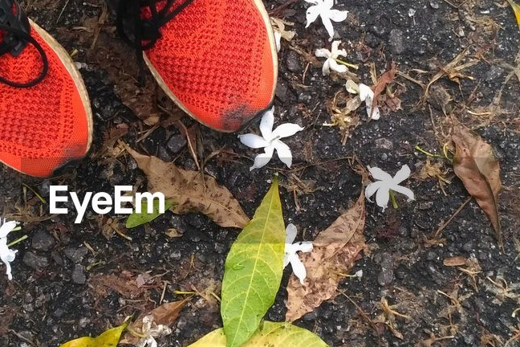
### Check whether the brown dried leaf seen at x=327, y=263 measures more than 20 millimeters from side to side.
Yes

### Estimate the real-world distance between the brown dried leaf seen at x=327, y=263 and the green leaf seen at x=252, y=271.
Looks like 67 millimeters.

### What's the span of the brown dried leaf seen at x=327, y=263 along its longest direction?
Probably 126 millimeters.

